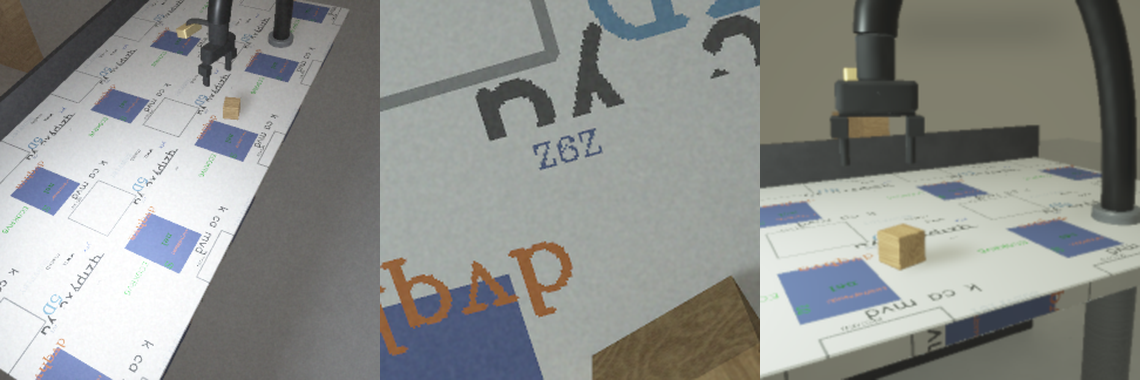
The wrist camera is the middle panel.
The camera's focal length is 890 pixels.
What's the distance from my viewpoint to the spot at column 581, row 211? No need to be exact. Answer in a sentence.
The spot at column 581, row 211 is at a depth of 25 centimeters.

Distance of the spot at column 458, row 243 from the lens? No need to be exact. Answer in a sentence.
In camera coordinates, the spot at column 458, row 243 has a depth of 25 centimeters.

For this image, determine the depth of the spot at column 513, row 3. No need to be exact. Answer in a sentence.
By my estimate, the spot at column 513, row 3 is 24 centimeters from the camera.

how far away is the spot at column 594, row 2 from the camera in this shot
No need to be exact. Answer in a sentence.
The depth at the spot at column 594, row 2 is 23 centimeters.

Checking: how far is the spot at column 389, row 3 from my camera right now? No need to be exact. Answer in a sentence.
The camera sees the spot at column 389, row 3 at a depth of 24 centimeters.

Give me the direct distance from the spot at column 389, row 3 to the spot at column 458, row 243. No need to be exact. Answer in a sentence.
The segment joining the spot at column 389, row 3 and the spot at column 458, row 243 has a length of 7 centimeters.

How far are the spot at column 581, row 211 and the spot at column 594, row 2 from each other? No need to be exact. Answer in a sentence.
The actual distance between the spot at column 581, row 211 and the spot at column 594, row 2 is close to 6 centimeters.

